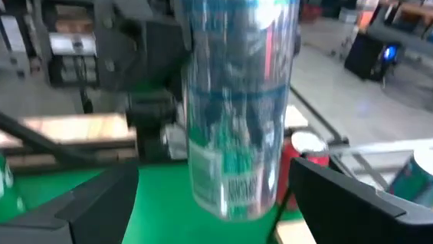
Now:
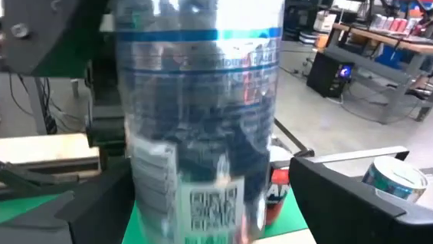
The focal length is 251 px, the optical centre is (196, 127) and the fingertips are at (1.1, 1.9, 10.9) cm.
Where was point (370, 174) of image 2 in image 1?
[408, 167]
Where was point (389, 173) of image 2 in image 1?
[430, 167]
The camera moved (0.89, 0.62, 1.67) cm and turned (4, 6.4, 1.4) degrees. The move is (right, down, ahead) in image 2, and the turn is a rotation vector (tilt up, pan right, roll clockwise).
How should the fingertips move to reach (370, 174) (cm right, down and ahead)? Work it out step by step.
In image 1: (408, 167)
Lens distortion: small
Corrected for the turn = (408, 167) rotated by (-4, -6.4, -1.4) degrees = (367, 177)
Disparity in x = 367 - 370 = -3 px, too small to triangulate
Depth by eye ≈ 28.6 cm
Right of the camera ≈ 20.2 cm
Down from the camera ≈ 5.4 cm
Offset = (right, down, depth) - fingertips = (20.2, 5.4, 28.6) - (1.1, 1.9, 10.9) = (19.1, 3.5, 17.7) cm
Would the fingertips close on that exact spot? no
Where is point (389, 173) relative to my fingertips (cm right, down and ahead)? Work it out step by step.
In image 1: (430, 167)
Lens distortion: small
Corrected for the turn = (430, 167) rotated by (-4, -6.4, -1.4) degrees = (386, 176)
Disparity in x = 386 - 389 = -3 px, too small to triangulate
Depth by eye ≈ 27.1 cm
Right of the camera ≈ 21.3 cm
Down from the camera ≈ 5.1 cm
Offset = (right, down, depth) - fingertips = (21.3, 5.1, 27.1) - (1.1, 1.9, 10.9) = (20.2, 3.2, 16.2) cm
Would the fingertips close on that exact spot? no
